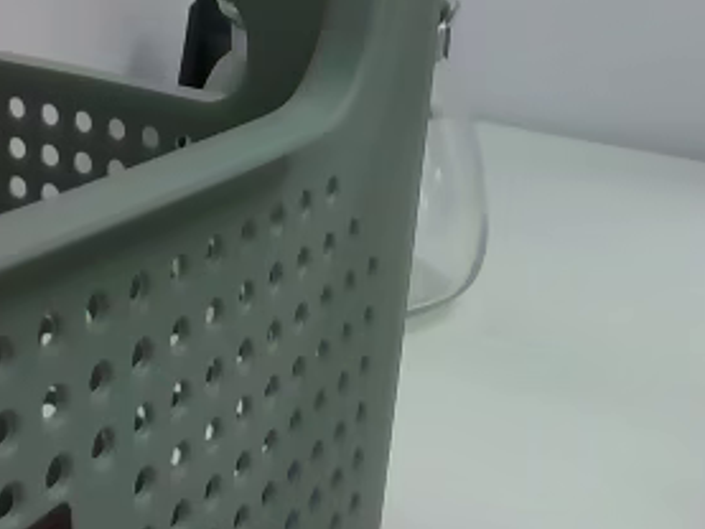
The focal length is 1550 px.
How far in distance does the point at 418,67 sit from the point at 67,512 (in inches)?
4.75

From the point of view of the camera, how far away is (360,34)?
0.250m

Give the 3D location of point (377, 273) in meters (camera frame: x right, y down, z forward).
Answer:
(0.005, 0.002, 0.296)

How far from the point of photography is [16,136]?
0.393 meters

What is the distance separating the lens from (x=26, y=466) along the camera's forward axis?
0.199 meters

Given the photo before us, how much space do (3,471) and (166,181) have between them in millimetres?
43

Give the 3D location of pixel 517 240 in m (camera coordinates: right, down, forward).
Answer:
(0.074, -0.011, 0.695)

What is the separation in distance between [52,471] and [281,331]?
0.063m

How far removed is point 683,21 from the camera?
0.840 meters

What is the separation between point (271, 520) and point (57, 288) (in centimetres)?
8.9

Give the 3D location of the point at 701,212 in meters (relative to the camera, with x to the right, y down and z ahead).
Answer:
(0.167, -0.025, 0.748)

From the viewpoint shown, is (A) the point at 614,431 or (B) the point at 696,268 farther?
(B) the point at 696,268

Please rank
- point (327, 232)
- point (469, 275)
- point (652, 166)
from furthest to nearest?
1. point (652, 166)
2. point (469, 275)
3. point (327, 232)

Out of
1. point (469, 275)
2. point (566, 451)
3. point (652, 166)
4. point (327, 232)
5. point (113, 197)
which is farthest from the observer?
point (652, 166)

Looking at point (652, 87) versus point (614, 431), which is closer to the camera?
point (614, 431)

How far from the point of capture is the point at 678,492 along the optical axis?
47.3 cm

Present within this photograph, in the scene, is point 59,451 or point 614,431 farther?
point 614,431

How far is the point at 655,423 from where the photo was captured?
518mm

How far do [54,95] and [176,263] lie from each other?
17.1 centimetres

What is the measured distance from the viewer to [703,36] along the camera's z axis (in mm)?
838

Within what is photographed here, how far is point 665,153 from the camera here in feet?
2.846

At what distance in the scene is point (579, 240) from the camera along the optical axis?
700mm

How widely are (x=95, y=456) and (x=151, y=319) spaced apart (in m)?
0.021
